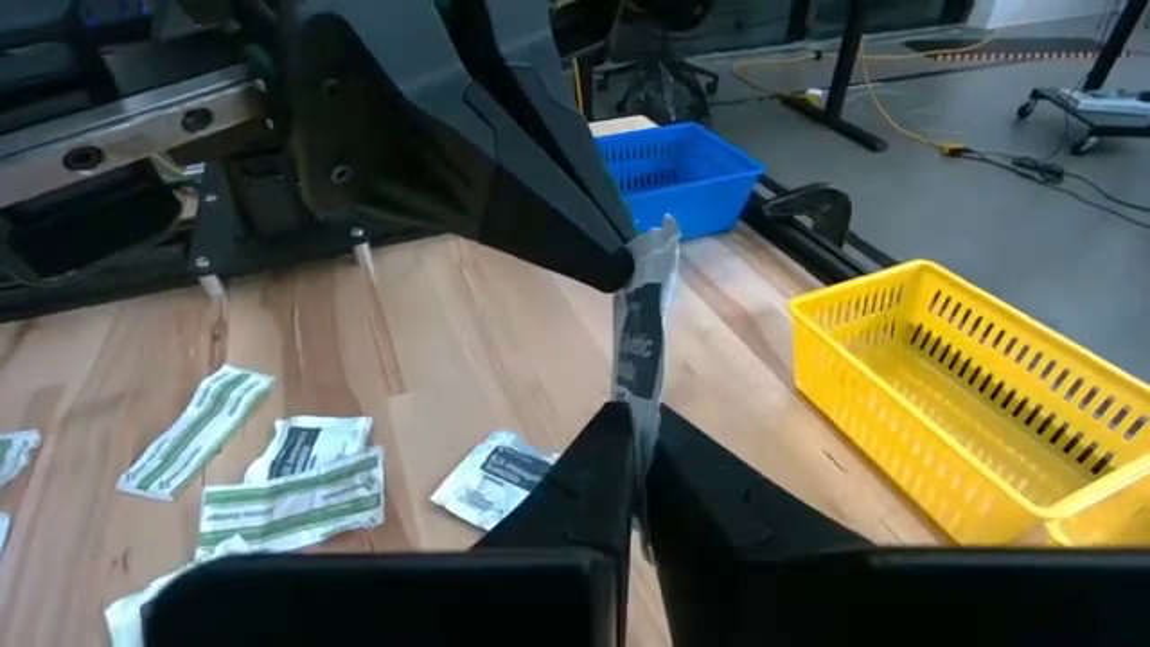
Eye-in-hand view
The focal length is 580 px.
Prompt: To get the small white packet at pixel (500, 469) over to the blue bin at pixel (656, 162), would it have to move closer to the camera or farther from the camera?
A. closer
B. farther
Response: B.

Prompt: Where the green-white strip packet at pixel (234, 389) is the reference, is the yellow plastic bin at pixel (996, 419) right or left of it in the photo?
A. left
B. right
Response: B.

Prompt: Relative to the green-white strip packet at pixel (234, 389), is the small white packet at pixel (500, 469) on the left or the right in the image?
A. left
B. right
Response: B.

